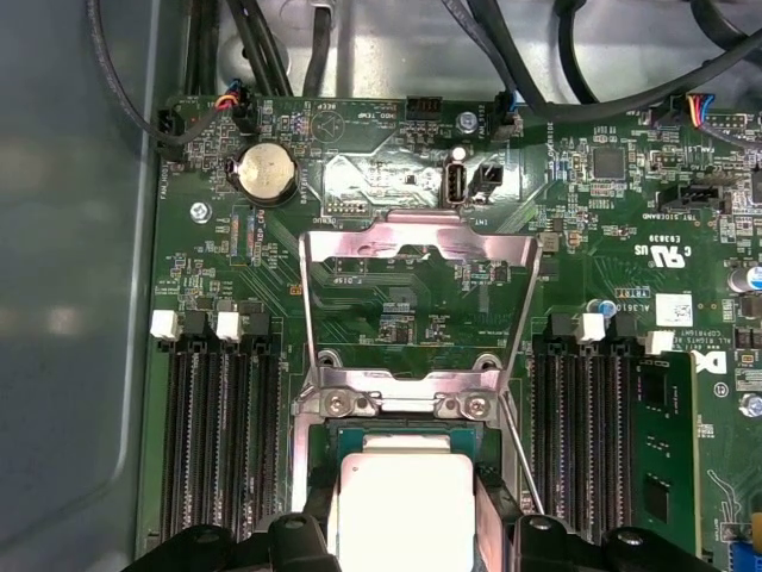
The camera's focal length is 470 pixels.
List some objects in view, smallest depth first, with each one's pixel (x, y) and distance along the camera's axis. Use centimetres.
black cable: [467, 26]; 12.0 cm
green motherboard: [638, 360]; 15.5 cm
black memory slot: [579, 520]; 15.6 cm
black memory slot: [172, 487]; 15.7 cm
black memory slot: [208, 446]; 15.7 cm
black cable: [712, 68]; 15.9 cm
black memory slot: [236, 367]; 15.9 cm
black memory slot: [199, 381]; 15.9 cm
black memory slot: [266, 430]; 15.9 cm
silver capacitor: [745, 279]; 16.0 cm
black cable: [566, 31]; 18.3 cm
black cable: [254, 55]; 18.3 cm
black cable: [268, 48]; 18.4 cm
black cable: [313, 79]; 18.7 cm
black cable: [194, 28]; 18.8 cm

